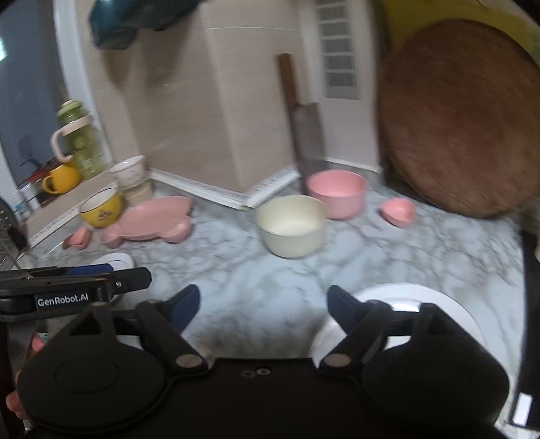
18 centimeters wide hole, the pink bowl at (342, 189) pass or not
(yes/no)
yes
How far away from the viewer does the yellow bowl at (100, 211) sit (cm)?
around 54.7 centimeters
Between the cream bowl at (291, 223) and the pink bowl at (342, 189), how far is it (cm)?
around 14.6 centimeters
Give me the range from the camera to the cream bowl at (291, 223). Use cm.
around 45.0 centimeters
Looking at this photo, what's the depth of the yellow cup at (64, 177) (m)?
around 0.553 meters
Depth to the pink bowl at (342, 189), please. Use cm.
around 50.5 centimeters
